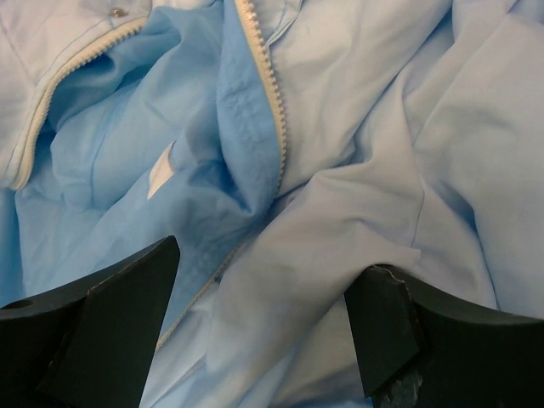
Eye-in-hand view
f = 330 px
Input: depth check: the spot at (364, 359) vs the spot at (72, 324), which is farther
Output: the spot at (364, 359)
Input: depth check: the spot at (82, 344) vs the spot at (37, 267), which is farther
Output: the spot at (37, 267)
Input: depth check: the spot at (439, 351) vs the spot at (343, 245), which is farther
Output: the spot at (343, 245)
Input: Where along the depth axis is the spot at (154, 259), counting from the camera? Report lengths in cm. Write numbers in words.
Output: twelve centimetres
Input: Measure the spot at (37, 267) to the spot at (343, 245), straight line. Report lengths in cm. Write numbers in words.
Output: twenty centimetres
